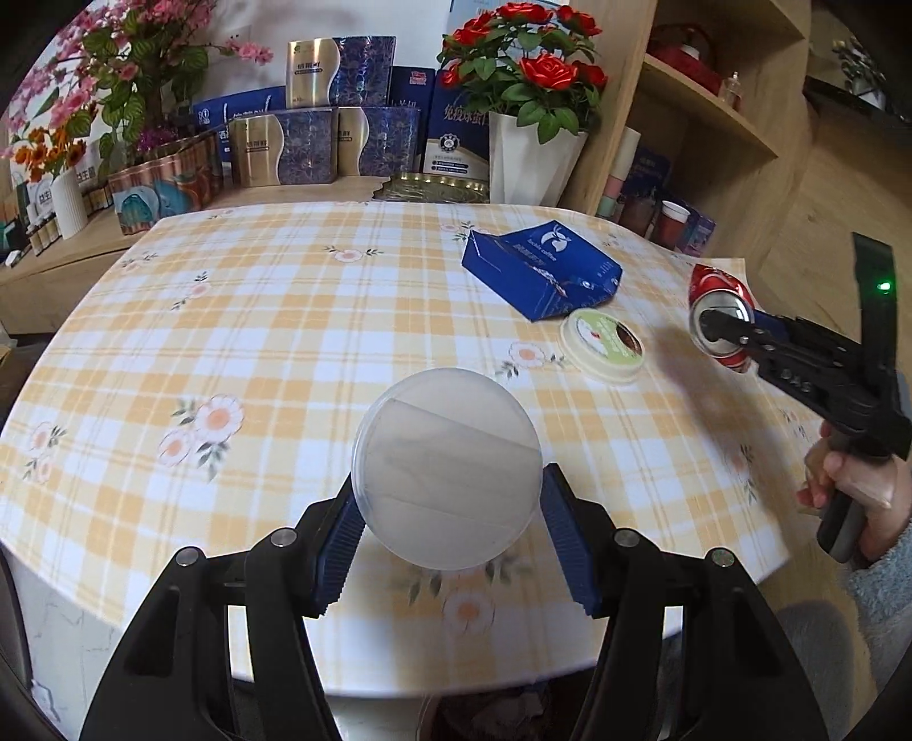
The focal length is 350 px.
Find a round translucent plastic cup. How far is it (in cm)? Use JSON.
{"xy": [448, 468], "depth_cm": 9.8}
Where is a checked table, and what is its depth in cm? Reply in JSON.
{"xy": [257, 320], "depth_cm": 26.4}
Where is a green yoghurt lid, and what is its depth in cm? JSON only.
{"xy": [603, 345], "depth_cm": 28.0}
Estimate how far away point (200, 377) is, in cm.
21.4
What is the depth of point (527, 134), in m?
0.443
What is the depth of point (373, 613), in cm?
14.1
